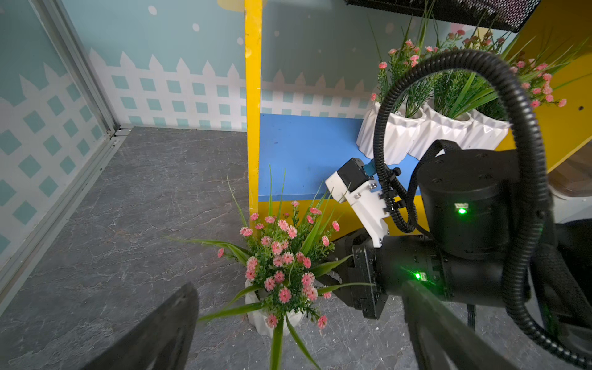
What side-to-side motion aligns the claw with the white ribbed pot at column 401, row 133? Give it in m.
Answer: Right by 0.158 m
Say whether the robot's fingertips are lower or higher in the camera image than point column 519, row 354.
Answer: Higher
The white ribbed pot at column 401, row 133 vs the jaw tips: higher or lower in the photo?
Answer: Higher
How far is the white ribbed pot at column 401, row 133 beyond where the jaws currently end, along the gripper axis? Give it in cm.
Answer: 25.0 cm
